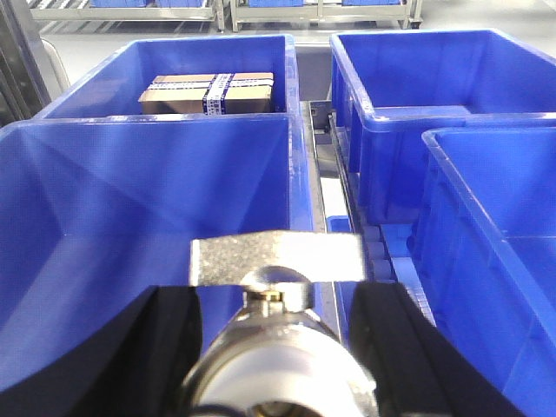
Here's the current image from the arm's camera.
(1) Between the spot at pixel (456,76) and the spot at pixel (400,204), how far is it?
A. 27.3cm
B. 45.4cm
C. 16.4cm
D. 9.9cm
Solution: B.
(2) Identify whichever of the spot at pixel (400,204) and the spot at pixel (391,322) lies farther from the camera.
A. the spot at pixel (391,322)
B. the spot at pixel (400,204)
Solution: B.
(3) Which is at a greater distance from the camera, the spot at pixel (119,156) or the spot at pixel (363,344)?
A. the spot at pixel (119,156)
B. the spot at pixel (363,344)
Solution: A.
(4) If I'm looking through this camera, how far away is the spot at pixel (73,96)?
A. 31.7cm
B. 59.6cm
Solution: B.
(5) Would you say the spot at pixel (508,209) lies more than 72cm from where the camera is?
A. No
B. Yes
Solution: A.
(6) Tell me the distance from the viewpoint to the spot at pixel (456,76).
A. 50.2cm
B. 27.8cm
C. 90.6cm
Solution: C.
